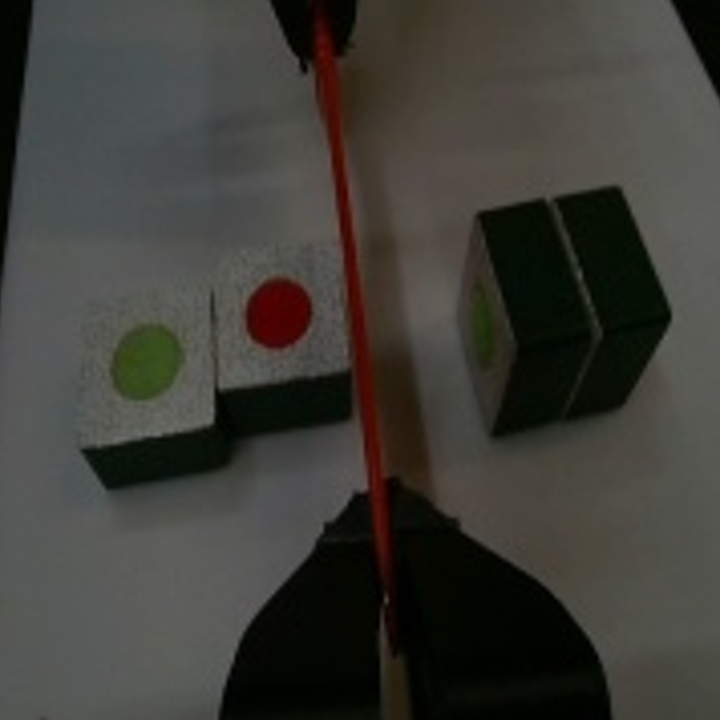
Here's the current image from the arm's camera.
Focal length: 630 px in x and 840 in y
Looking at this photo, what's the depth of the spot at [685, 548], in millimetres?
165 millimetres.
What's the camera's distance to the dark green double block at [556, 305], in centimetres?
15.2 centimetres.
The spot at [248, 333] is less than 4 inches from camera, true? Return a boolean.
False
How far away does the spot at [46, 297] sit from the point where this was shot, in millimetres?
199 millimetres.
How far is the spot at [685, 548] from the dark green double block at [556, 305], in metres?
0.064 metres.
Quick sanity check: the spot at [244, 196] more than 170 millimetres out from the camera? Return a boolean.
True
